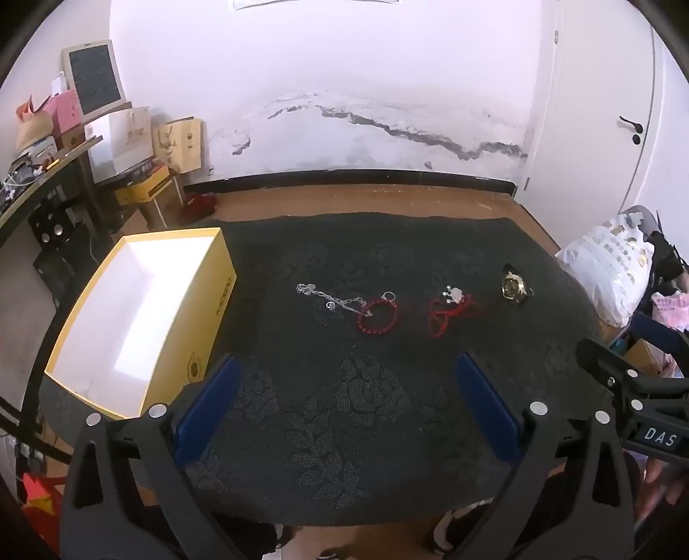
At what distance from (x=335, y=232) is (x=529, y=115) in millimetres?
1870

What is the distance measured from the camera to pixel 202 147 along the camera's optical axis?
137.8 centimetres

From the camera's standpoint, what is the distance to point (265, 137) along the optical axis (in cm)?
140.9

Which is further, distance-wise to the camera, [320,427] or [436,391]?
[436,391]

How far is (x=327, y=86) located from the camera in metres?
1.218

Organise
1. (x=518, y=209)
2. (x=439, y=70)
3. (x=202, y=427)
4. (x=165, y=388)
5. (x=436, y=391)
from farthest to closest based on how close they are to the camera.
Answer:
(x=518, y=209) > (x=439, y=70) > (x=436, y=391) > (x=165, y=388) > (x=202, y=427)

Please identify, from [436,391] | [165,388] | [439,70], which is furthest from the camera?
[439,70]

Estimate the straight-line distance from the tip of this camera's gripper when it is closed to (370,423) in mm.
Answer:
204

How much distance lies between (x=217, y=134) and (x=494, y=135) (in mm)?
1854

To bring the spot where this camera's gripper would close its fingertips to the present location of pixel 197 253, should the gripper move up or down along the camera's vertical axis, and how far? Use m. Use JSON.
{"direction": "up", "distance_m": 0.080}

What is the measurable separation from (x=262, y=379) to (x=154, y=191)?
1.305m

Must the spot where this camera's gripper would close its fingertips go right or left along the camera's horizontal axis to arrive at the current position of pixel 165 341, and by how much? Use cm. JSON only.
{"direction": "left", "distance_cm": 19.3}

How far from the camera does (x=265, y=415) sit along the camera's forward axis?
282 mm

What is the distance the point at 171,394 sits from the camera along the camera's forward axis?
223 millimetres

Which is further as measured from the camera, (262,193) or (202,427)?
(262,193)

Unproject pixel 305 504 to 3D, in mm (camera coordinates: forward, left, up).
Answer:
(207, 45, -245)

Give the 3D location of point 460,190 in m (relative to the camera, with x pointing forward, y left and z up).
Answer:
(1.708, -0.831, 0.648)

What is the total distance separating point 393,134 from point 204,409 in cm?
171.7

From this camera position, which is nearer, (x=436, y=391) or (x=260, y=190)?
(x=436, y=391)

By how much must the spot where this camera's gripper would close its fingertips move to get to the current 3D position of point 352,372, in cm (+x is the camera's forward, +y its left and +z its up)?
(19.8, -0.9, -8.6)

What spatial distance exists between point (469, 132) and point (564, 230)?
90.3 centimetres

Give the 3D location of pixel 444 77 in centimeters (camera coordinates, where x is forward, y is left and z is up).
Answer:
(117.2, -59.5, 122.6)

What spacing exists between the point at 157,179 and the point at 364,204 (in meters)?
1.195

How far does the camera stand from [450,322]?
384 millimetres

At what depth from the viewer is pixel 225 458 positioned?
236mm

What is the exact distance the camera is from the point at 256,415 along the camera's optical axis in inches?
11.03

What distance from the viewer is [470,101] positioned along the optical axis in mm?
1271
